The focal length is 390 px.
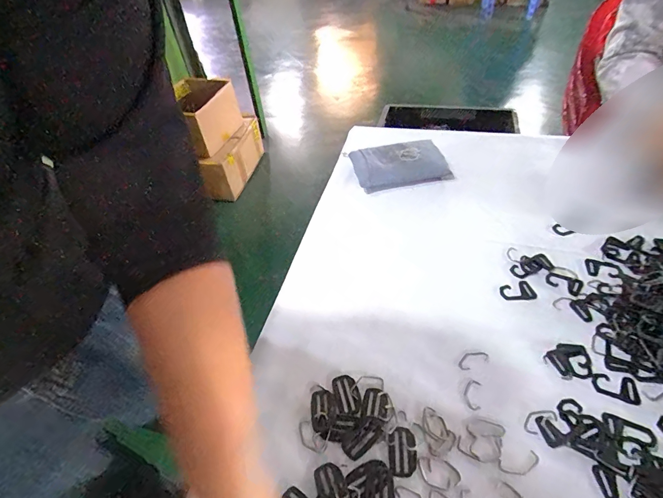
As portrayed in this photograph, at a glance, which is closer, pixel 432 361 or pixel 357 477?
pixel 357 477

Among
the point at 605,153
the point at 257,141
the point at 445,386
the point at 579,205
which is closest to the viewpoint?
the point at 445,386

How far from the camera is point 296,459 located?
0.391 meters

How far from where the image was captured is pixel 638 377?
41.9 cm

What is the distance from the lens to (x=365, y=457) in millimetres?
387

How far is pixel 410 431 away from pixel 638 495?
0.659 feet

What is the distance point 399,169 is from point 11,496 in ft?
2.139

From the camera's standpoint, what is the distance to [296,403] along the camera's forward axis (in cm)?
43.2

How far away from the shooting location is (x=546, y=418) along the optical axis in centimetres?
39.9

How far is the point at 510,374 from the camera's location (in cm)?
43.7

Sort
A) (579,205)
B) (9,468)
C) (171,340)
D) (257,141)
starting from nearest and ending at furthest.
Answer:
(171,340) < (9,468) < (579,205) < (257,141)

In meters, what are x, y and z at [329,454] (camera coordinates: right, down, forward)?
(-0.002, 0.208, 0.393)

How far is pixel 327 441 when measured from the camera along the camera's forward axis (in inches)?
15.82

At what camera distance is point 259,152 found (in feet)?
6.289

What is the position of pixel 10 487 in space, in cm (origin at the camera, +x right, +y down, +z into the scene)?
(-28.5, 21.1, 34.3)

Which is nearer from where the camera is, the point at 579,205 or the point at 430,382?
the point at 430,382

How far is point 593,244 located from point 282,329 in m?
0.455

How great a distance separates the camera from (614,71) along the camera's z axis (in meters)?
0.697

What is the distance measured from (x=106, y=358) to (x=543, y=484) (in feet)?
1.375

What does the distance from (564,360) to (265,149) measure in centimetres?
178.7

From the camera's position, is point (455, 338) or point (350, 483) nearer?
point (350, 483)

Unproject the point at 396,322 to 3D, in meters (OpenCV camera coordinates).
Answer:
(0.084, 0.095, 0.500)

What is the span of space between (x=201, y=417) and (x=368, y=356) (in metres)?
0.282
